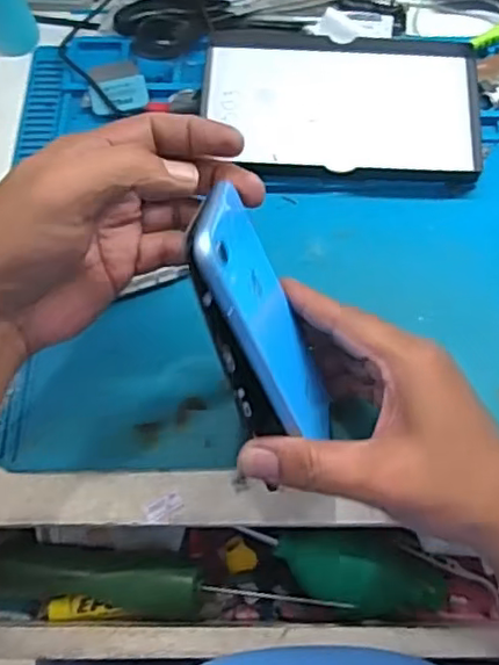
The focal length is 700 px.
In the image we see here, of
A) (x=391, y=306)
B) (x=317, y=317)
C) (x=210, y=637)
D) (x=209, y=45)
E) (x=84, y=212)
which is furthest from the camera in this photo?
(x=209, y=45)

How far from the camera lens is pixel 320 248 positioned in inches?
18.40

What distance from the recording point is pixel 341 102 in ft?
1.64

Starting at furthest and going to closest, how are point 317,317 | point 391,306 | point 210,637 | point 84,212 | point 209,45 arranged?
point 209,45 > point 391,306 > point 210,637 > point 317,317 > point 84,212

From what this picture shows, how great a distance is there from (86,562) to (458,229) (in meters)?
0.33

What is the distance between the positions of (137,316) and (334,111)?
205mm

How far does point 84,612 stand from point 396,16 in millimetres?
481

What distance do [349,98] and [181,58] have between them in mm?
132

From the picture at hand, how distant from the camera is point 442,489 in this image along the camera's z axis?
0.32 meters

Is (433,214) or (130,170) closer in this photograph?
(130,170)

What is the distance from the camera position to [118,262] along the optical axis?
1.234 feet

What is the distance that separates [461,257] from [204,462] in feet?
0.70

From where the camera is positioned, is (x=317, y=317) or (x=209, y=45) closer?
(x=317, y=317)

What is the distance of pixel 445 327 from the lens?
0.44 m

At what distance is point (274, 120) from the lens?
1.613 ft

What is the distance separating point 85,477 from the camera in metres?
0.42

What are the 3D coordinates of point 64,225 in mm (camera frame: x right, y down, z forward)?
(-78, -46, 302)

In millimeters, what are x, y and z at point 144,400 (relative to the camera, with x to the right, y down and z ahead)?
(-62, 40, 439)

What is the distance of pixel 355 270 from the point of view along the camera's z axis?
0.46 metres

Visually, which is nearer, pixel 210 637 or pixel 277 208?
pixel 210 637

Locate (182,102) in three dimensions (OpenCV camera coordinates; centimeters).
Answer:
(-4.8, -16.8, 50.0)

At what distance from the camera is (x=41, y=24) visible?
54.1cm

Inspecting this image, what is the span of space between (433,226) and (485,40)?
0.16m
